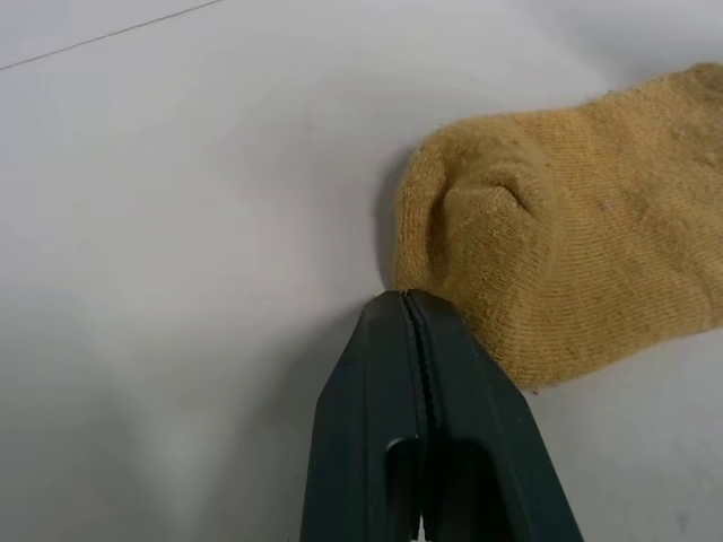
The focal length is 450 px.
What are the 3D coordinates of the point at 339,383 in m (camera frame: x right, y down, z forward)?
(-0.003, 0.017, 0.067)

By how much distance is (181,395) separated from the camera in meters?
0.086

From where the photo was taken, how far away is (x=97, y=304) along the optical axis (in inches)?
3.68

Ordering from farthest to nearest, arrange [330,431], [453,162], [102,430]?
[453,162]
[102,430]
[330,431]

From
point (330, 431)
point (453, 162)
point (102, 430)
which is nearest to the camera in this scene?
point (330, 431)

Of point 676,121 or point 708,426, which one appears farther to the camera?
point 676,121

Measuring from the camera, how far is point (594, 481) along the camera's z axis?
0.083 metres

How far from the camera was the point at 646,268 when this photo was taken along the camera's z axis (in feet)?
0.336

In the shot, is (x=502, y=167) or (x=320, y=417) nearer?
(x=320, y=417)

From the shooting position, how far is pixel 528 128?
4.81 inches

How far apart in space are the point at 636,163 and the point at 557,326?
0.063m

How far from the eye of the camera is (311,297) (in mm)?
98

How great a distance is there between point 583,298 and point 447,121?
2.16 inches

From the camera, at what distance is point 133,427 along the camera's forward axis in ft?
0.270

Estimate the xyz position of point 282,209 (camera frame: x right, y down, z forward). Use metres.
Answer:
(-0.019, -0.015, 0.108)

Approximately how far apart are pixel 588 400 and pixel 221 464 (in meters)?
0.072

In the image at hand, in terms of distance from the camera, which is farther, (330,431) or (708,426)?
(708,426)

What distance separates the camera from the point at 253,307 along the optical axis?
0.096 meters

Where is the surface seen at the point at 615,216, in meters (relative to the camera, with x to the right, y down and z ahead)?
(0.063, -0.014, 0.110)

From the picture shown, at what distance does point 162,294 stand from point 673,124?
14.9cm

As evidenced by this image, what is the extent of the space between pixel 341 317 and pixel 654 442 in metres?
0.068

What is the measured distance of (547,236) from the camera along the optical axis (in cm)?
9.2

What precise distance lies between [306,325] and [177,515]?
41 millimetres
